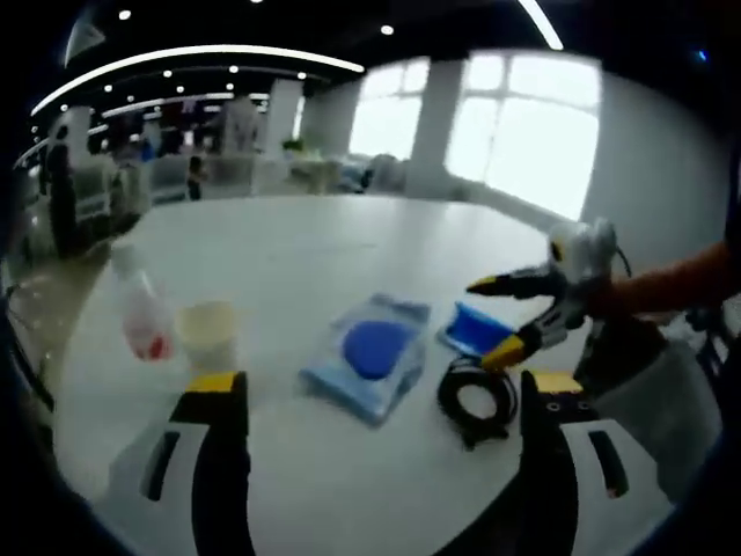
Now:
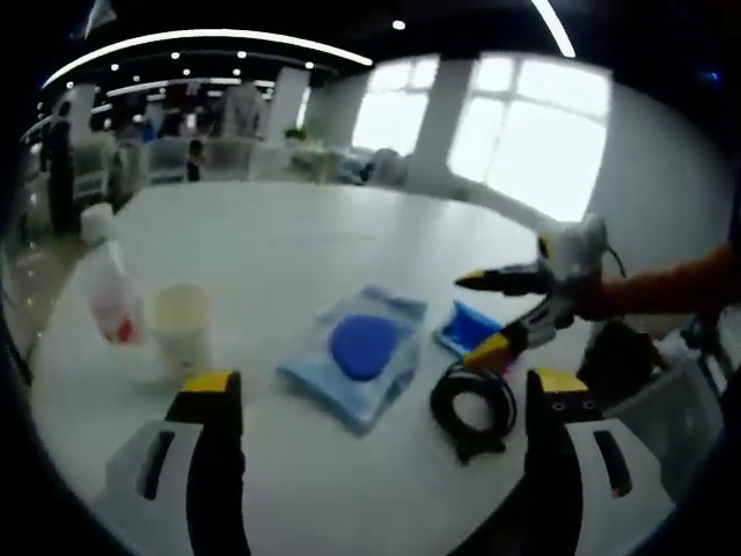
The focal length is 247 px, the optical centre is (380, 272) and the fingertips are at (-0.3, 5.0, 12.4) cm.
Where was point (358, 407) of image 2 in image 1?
[372, 402]
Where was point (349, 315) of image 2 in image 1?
[359, 322]
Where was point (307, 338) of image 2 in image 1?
[323, 344]
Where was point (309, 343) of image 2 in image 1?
[325, 348]
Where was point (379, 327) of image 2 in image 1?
[387, 331]
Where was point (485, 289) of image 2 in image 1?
[497, 294]
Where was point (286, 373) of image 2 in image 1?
[308, 376]
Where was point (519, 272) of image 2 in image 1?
[530, 276]
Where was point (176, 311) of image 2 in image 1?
[203, 326]
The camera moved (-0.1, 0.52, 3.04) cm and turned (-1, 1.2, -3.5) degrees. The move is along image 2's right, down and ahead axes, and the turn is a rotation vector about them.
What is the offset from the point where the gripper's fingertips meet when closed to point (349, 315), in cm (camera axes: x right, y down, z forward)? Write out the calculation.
Same point in image 1: (359, 322)
Lens distortion: small
Without the rotation = (359, 322) rotated by (1, -1.2, 3.5) degrees = (351, 316)
Disparity in x = 351 - 349 = 2 px, too small to triangulate
Depth by eye ≈ 32.8 cm
Right of the camera ≈ -4.3 cm
Down from the camera ≈ 5.9 cm
Offset = (right, down, depth) - fingertips = (-4.3, 5.9, 32.8) - (-0.3, 5.0, 12.4) = (-4.0, 0.9, 20.4) cm
Between the fingers? no
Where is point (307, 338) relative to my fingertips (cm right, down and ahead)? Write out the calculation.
Same point in image 1: (323, 344)
Lens distortion: small
Without the rotation = (323, 344) rotated by (1, -1.2, 3.5) degrees = (314, 336)
Disparity in x = 314 - 307 = 7 px, too small to triangulate
Depth by eye ≈ 26.9 cm
Right of the camera ≈ -8.5 cm
Down from the camera ≈ 7.7 cm
Offset = (right, down, depth) - fingertips = (-8.5, 7.7, 26.9) - (-0.3, 5.0, 12.4) = (-8.2, 2.7, 14.5) cm
Between the fingers? no
